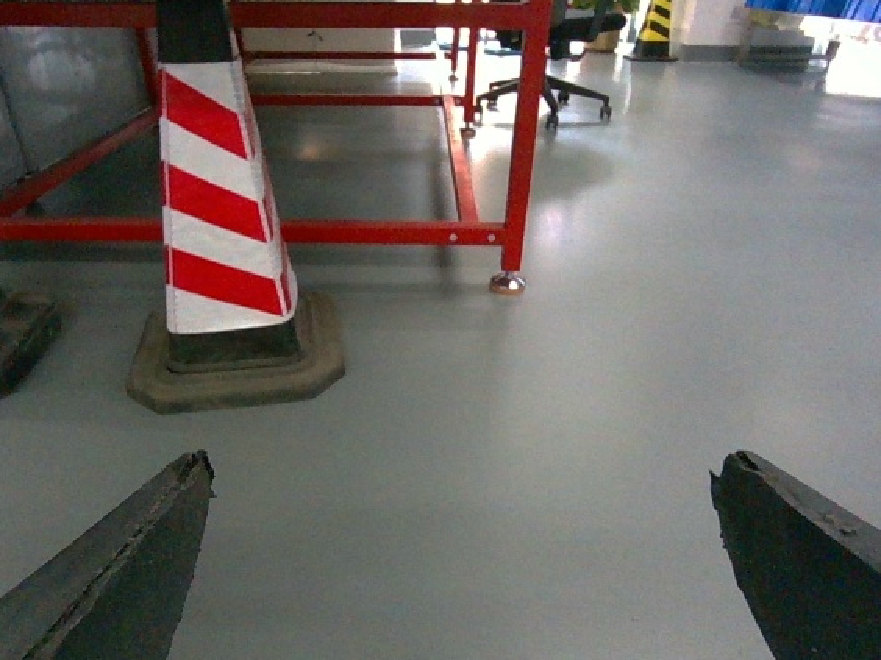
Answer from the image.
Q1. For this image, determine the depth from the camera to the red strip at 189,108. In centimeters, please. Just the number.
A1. 91.7

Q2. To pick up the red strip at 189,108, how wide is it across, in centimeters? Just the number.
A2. 5.5

